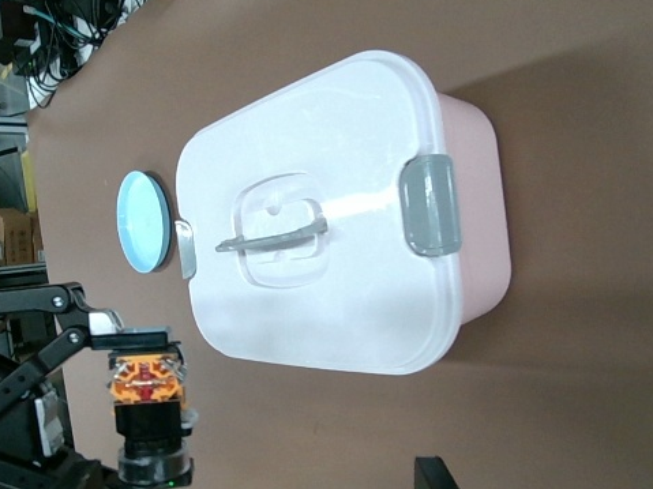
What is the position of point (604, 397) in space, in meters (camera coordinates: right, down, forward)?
(0.225, 0.124, 0.432)

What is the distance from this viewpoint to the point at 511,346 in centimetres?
48.4

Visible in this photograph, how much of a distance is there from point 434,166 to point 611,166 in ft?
0.54

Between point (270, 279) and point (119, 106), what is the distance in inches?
27.27

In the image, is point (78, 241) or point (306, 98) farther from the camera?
point (78, 241)

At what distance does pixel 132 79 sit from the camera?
3.138 ft

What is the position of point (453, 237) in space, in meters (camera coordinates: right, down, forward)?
(0.082, -0.004, 0.349)

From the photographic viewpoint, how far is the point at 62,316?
243 mm

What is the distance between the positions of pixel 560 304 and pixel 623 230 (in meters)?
0.08

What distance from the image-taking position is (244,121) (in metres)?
0.48

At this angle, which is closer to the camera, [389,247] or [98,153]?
[389,247]

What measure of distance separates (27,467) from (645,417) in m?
0.43

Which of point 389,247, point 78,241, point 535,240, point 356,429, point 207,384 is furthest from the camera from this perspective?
point 78,241

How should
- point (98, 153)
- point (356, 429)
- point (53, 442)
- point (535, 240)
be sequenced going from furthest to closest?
point (98, 153), point (356, 429), point (535, 240), point (53, 442)

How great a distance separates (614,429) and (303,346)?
260 mm

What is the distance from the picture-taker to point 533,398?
0.47 m

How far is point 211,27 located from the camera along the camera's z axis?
30.15 inches

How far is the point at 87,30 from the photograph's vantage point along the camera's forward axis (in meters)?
1.04

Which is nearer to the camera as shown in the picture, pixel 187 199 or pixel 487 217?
pixel 487 217

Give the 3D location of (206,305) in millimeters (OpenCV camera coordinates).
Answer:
(-128, 65, 552)

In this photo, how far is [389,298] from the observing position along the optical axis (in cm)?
38.0

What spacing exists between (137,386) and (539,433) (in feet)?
1.25

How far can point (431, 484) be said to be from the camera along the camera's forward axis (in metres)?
0.13
